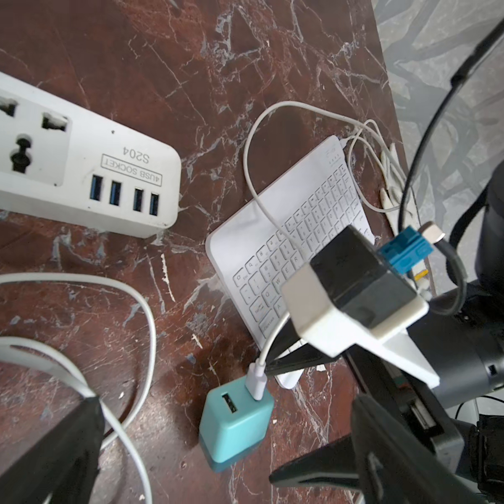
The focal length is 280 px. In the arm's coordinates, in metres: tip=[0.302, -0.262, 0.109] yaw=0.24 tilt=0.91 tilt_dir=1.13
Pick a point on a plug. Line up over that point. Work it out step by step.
Plug: at (234, 421)
Where the gripper would land: (124, 366)
Error right in the picture ≈ 0.052 m
Error up in the picture ≈ -0.028 m
Picture right, in the arm's axes = (cos(yaw), sin(yaw)) = (cos(0.24), sin(0.24)) = (0.971, 0.238)
Picture up, in the arm's axes = (-sin(yaw), cos(yaw)) = (-0.238, 0.971)
Move = error right × picture right + error up × picture up = 0.052 × (0.971, 0.238) + (-0.028) × (-0.238, 0.971) = (0.057, -0.015) m
New position = tip + move = (0.302, -0.262) + (0.057, -0.015) = (0.359, -0.277) m
Distance to move = √(0.057² + (-0.015)²) = 0.059 m
Lined up to begin with (within 0.02 m)? 0.059 ≥ 0.02, so no
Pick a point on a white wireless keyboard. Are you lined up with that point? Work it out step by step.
White wireless keyboard: at (310, 198)
Where the gripper would land: (124, 366)
Error right in the picture ≈ 0.189 m
Error up in the picture ≈ 0.142 m
Picture right, in the arm's axes = (cos(yaw), sin(yaw)) = (cos(0.24), sin(0.24)) = (0.971, 0.238)
Picture up, in the arm's axes = (-sin(yaw), cos(yaw)) = (-0.238, 0.971)
Move = error right × picture right + error up × picture up = 0.189 × (0.971, 0.238) + 0.142 × (-0.238, 0.971) = (0.150, 0.183) m
New position = tip + move = (0.302, -0.262) + (0.150, 0.183) = (0.452, -0.079) m
Distance to move = √(0.150² + 0.183²) = 0.237 m
Lined up (within 0.02 m)? 0.237 ≥ 0.02, so no
